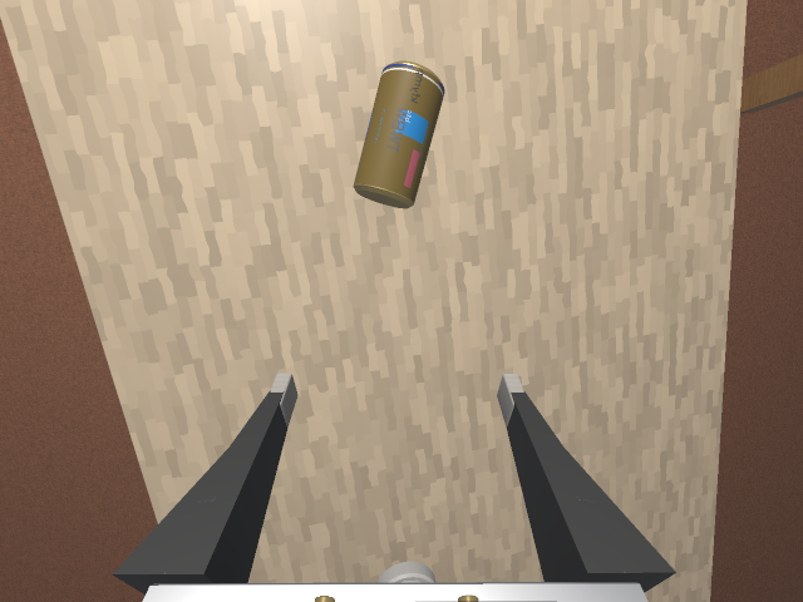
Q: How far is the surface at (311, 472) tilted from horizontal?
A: 0 degrees
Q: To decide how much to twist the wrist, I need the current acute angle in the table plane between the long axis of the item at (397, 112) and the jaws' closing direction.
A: 75 degrees
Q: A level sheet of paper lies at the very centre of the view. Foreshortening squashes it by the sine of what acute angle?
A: 77 degrees
